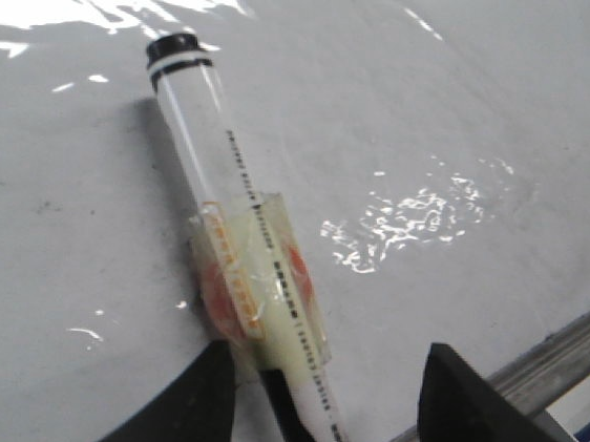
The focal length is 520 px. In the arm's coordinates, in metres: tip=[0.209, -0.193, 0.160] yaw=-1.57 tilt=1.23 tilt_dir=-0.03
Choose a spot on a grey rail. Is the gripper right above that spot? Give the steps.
Grey rail: pixel (584, 331)
Spot straight below the gripper: (318, 428)
Gap right in the picture ~ 0.115 m
Gap up in the picture ~ 0.074 m
Picture right, in the arm's axes = (cos(yaw), sin(yaw)) = (cos(-1.57), sin(-1.57)) = (0.001, -1.000)
Picture up, in the arm's axes = (-sin(yaw), cos(yaw)) = (1.000, 0.001)
Move = gap right * picture right + gap up * picture up = 0.115 * (0.001, -1.000) + 0.074 * (1.000, 0.001) = (0.074, -0.115) m
New position = tip + move = (0.209, -0.193) + (0.074, -0.115) = (0.283, -0.308) m
Length of the move = sqrt(0.074**2 + (-0.115)**2) = 0.137 m
Lined up (within 0.02 m)? 0.137 >= 0.02, so no
